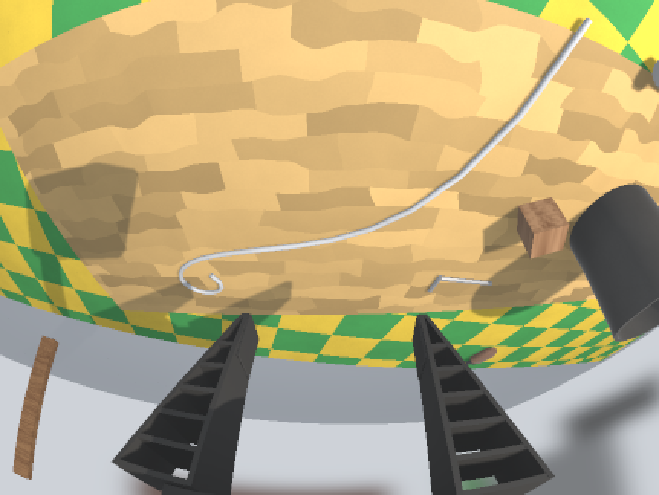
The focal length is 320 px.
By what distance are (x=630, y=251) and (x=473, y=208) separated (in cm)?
10.3

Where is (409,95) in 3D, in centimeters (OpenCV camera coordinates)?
(3.2, -6.4, 12.1)

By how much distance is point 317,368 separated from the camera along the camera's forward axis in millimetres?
2295

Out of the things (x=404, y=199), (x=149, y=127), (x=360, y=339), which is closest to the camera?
(x=149, y=127)

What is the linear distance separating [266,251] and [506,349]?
0.33 m

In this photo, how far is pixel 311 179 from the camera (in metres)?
0.15

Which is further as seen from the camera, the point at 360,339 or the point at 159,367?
the point at 159,367

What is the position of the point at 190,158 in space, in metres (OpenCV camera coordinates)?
(-0.068, -0.044, 0.143)

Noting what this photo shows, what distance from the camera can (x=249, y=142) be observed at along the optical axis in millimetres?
139

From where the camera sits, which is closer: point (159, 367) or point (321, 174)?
point (321, 174)

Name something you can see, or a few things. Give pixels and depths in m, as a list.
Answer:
- plug (482, 356): 0.333 m
- mug (638, 260): 0.121 m
- block (542, 226): 0.150 m
- hex key (457, 280): 0.217 m

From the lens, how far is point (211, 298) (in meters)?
0.24

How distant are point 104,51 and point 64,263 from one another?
0.19 m

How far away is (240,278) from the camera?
21.7cm

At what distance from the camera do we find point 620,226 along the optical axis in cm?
13.7

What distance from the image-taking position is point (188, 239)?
186 millimetres

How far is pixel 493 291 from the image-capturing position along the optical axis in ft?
0.77

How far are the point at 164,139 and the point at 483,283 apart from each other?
0.23 metres
